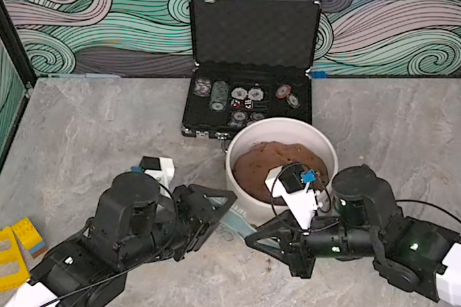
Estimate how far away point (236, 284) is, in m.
0.893
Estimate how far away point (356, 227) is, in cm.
60.0
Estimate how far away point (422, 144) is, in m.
1.109
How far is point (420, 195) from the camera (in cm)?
101.7
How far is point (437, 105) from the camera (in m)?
1.184
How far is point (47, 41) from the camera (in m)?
1.188
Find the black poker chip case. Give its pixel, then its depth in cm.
(267, 46), 115.2 cm
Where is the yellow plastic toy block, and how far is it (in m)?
(7, 246), 0.932 m
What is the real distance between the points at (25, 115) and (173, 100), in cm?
35.5
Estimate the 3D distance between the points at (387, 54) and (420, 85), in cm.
11.5
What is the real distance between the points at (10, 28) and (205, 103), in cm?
49.3
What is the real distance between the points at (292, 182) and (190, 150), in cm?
50.6
